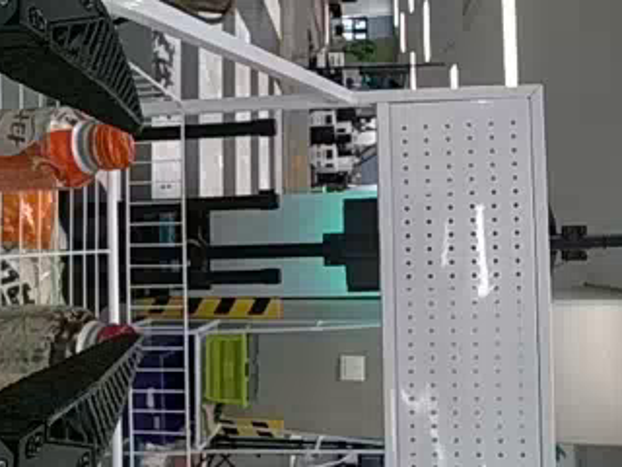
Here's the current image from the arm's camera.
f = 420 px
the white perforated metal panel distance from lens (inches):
19.5
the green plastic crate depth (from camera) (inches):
73.8
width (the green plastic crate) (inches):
7.4
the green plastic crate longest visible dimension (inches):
11.7
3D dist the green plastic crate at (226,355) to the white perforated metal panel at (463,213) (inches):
62.5
